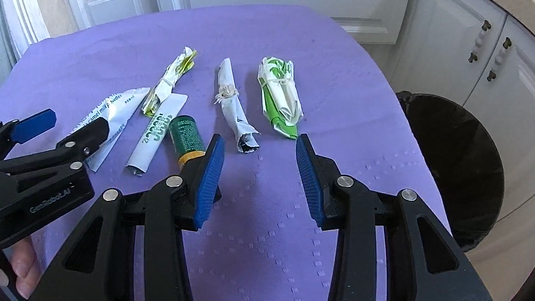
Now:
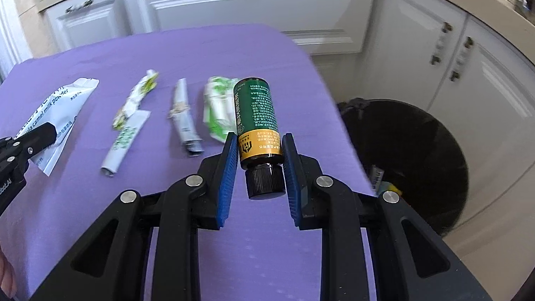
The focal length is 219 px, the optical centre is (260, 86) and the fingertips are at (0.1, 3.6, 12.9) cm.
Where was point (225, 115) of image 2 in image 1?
[288, 103]
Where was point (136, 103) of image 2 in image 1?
[170, 85]
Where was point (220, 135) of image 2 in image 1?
[283, 127]
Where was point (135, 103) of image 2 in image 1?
[169, 85]
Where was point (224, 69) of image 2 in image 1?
[269, 51]
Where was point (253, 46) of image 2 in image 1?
[301, 28]
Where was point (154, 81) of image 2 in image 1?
[191, 60]
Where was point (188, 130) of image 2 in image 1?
[241, 120]
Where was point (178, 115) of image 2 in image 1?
[226, 100]
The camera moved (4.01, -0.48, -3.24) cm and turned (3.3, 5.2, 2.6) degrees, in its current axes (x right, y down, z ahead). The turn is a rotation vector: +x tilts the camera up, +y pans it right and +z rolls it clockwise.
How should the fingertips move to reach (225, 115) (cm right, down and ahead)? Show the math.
In image 1: (288, 103)
Lens distortion: small
Without the rotation = (288, 103) rotated by (-3.3, -5.2, -2.6) degrees = (269, 115)
Shift in x = 269 - 225 = 44 px
Pixels from centre = 269 - 260 = 9 px
Depth = (focal length × move right - pixels from centre × move ahead) / shift = (219 × 4.01 - 9 × (-3.24)) / 44 = (878.19 - (-29.16)) / 44 = 907.35 / 44 = 20.6 cm
Right of the camera = (x - centre x) × depth / focal length = (225 - 260) × 20.6 / 219 = -3.3 cm
Down from the camera = (y - centre y) × depth / focal length = (115 - 86) × 20.6 / 219 = 2.7 cm
Offset = (right, down, depth) - fingertips = (-3.3, 2.7, 20.6) - (0.1, 3.6, 12.9) = (-3.4, -0.9, 7.7) cm
Between the fingers? no
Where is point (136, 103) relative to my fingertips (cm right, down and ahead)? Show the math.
In image 1: (170, 85)
Lens distortion: too large to triangulate
Estimated depth ≈ 23.6 cm
Right of the camera ≈ -15.2 cm
Down from the camera ≈ 2.1 cm
Offset = (right, down, depth) - fingertips = (-15.2, 2.1, 23.6) - (0.1, 3.6, 12.9) = (-15.3, -1.5, 10.7) cm
Between the fingers? no
